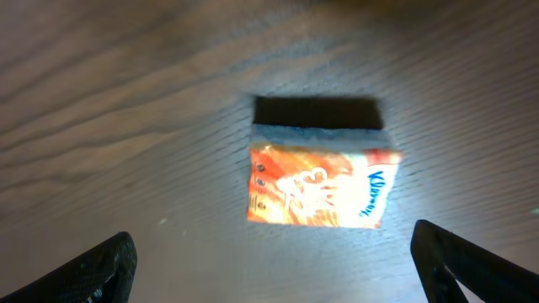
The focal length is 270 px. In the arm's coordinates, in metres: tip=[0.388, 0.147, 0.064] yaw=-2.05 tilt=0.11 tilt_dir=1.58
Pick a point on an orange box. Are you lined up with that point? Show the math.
Orange box: pixel (324, 187)
Spot straight below the gripper: (276, 174)
Error right in the image ≈ 0.026 m
Error up in the image ≈ -0.006 m
Image right, in the arm's axes = (cos(yaw), sin(yaw)) = (cos(-2.05), sin(-2.05)) = (-0.461, -0.887)
Image up, in the arm's axes = (-sin(yaw), cos(yaw)) = (0.887, -0.461)
Move = error right × image right + error up × image up = 0.026 × (-0.461, -0.887) + (-0.006) × (0.887, -0.461) = (-0.017, -0.020) m
New position = tip + move = (0.388, 0.147) + (-0.017, -0.020) = (0.371, 0.127) m
Distance to move = √((-0.017)² + (-0.020)²) = 0.026 m
Lined up (within 0.02 m)? 0.026 ≥ 0.02, so no
